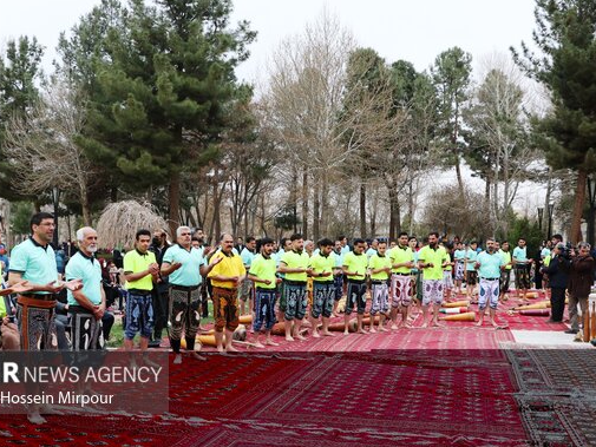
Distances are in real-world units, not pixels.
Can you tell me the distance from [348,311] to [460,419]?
23.5 ft

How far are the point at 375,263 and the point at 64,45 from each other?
96.0 ft

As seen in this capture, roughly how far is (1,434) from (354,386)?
3.91m

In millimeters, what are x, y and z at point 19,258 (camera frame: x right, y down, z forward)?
(-2376, 302, 6331)

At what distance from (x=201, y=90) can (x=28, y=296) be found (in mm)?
23735

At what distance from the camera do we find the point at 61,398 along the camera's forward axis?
23.4ft

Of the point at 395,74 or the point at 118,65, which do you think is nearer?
the point at 118,65

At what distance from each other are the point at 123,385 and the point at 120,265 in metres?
8.44

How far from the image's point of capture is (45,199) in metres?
37.5

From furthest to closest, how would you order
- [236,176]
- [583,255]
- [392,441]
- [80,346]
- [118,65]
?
[236,176] > [118,65] > [583,255] > [80,346] > [392,441]

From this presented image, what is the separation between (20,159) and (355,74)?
16.6 m

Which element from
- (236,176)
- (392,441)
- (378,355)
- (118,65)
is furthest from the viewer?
(236,176)

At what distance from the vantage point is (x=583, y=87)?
2734 cm

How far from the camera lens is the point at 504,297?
21553 millimetres

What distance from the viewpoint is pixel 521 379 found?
907 centimetres

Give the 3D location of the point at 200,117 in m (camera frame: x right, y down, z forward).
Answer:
(-3.87, -4.19, 29.58)

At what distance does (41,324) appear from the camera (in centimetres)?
648

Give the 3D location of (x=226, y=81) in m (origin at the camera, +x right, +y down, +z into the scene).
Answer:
(-3.04, -5.98, 31.67)

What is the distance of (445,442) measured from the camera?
5.89 meters

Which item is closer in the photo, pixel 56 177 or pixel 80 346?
pixel 80 346

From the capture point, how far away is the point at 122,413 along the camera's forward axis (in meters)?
6.67

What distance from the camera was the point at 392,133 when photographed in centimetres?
3436

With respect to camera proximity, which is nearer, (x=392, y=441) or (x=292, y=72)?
(x=392, y=441)
